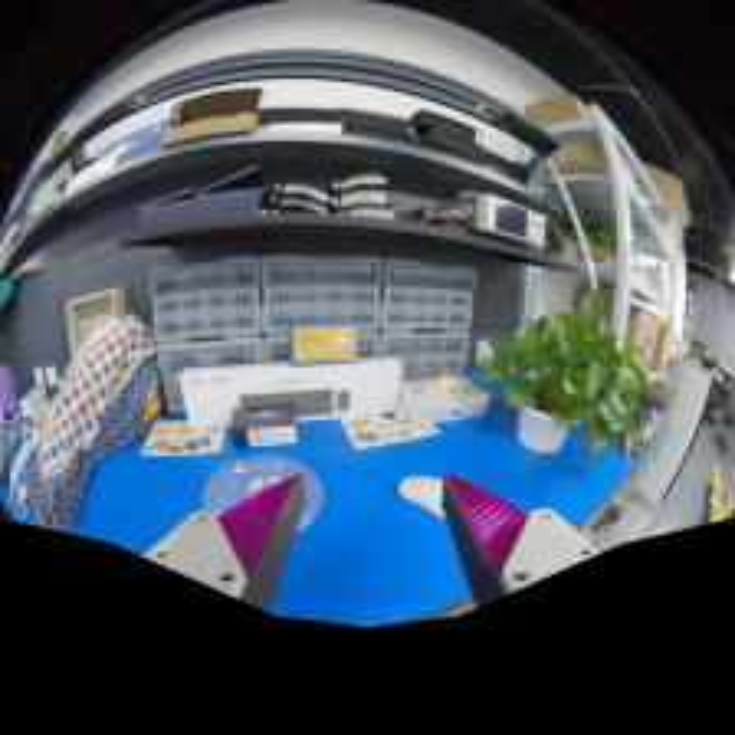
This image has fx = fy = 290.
1. what is distance of the potted green plant at [569, 378] to the camera
Use m. Format: JSON
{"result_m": 0.464}
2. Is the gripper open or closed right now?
The gripper is open, with a wide gap between its two jaws.
3. How much further away from here is the pale grey mouse at [421, 493] than the blue table at [362, 543] (m)? Format: JSON
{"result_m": 0.070}
4. From where this photo was taken, how far away is the pale round mat at [251, 483] (m)? Format: JSON
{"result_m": 0.449}
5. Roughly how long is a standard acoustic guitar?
About one metre.
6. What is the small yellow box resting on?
The small yellow box is on top of the long white box.
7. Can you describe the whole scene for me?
A gripper with purple ridged pads reaches over a bright blue work surface in what looks like a workshop or lab. Boxes, printed cards, a round mat and a leafy plant in a white pot sit on the surface, with patterned fabric off to the left. Behind them are clear-fronted storage drawers and dark shelves holding more boxes and equipment.
